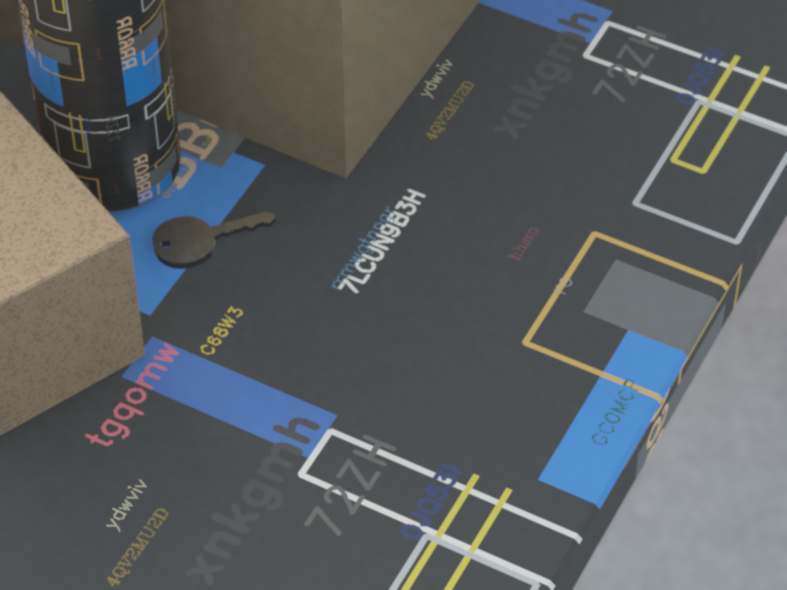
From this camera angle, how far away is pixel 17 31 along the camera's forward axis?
1.009 m

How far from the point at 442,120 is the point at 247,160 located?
0.080 metres

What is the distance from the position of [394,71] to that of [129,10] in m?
0.134

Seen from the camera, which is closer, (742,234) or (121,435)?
(121,435)

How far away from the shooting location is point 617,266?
939mm

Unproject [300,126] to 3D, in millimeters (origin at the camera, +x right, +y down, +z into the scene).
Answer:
(-36, -66, 959)

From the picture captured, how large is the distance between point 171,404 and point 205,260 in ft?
0.226

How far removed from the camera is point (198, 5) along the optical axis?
3.077 feet

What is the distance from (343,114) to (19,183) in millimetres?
135

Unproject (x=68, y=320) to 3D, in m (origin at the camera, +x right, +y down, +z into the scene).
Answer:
(-0.115, 0.009, 0.869)

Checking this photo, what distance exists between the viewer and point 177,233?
94.6cm

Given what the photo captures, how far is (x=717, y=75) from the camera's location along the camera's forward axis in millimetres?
1004

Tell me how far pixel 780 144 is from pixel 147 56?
25.7 cm

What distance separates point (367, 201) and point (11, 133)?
14.8 cm

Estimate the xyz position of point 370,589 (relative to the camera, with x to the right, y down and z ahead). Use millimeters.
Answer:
(-8, 101, 846)

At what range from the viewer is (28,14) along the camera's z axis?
88.4cm

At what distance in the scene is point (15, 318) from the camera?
850 millimetres

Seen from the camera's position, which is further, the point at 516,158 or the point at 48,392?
the point at 516,158

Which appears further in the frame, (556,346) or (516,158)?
(516,158)

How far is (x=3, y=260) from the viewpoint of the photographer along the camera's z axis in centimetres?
85.1

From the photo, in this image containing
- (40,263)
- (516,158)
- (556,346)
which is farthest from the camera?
(516,158)

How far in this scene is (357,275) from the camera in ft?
3.073

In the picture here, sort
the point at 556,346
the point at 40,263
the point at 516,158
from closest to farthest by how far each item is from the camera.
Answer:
the point at 40,263
the point at 556,346
the point at 516,158
